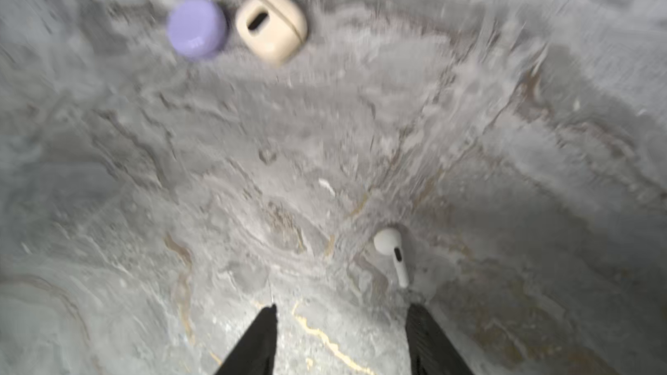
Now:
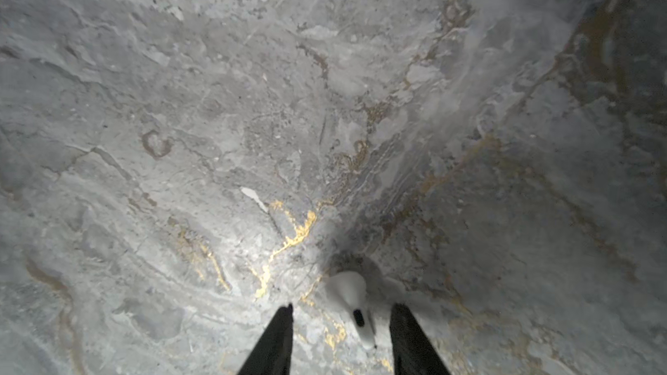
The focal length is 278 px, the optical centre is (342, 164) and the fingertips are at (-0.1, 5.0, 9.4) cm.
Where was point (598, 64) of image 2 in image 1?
[533, 101]
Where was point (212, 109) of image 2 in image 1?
[305, 133]
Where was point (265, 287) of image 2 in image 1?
[330, 248]
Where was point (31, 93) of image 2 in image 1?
[195, 128]
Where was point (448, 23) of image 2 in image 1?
[444, 83]
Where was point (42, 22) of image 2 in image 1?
[211, 91]
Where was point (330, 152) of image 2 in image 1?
[377, 156]
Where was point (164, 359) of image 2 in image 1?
[251, 309]
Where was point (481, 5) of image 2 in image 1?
[461, 73]
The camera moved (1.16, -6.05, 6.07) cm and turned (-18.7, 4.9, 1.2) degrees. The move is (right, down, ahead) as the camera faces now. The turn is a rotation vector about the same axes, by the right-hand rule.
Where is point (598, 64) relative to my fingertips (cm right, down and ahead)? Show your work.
Match in image 1: (533, 101)
Lens distortion: small
With the camera's turn undone = (533, 101) rotated by (18.7, -4.9, -1.2) degrees = (521, -3)
Disparity in x = 521 - 598 = -77 px
Pixels from centre = 521 - 342 = 179 px
Depth = (focal length · move right - pixels from centre · move ahead) / disparity = (278 · 1.16 - 179 · 6.07) / (-77) = (322.48 - 1086.53) / (-77) = -764.05 / (-77) = 9.9 cm
Right of the camera ≈ 9.1 cm
Down from the camera ≈ -3.4 cm
From the fingertips = (right, down, depth) - fingertips = (9.1, -3.4, 9.9) - (-0.1, 5.0, 9.4) = (9.2, -8.4, 0.5) cm
Is that point where the fingertips would close? no
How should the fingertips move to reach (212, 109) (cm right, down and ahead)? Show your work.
Match in image 1: (305, 133)
Lens distortion: small
With the camera's turn undone = (305, 133) rotated by (18.7, -4.9, -1.2) degrees = (274, 34)
Disparity in y = 34 - 109 = -75 px
Pixels from centre = 34 - 164 = -130 px
Depth = (focal length · move down - pixels from centre · move ahead) / disparity = (278 · (-6.05) - (-130) · 6.07) / (-75) = (-1681.9 - (-789.1)) / (-75) = -892.8 / (-75) = 11.9 cm
Right of the camera ≈ -5.6 cm
Down from the camera ≈ -2.2 cm
From the fingertips = (right, down, depth) - fingertips = (-5.6, -2.2, 11.9) - (-0.1, 5.0, 9.4) = (-5.5, -7.2, 2.5) cm
Is that point where the fingertips would close? no
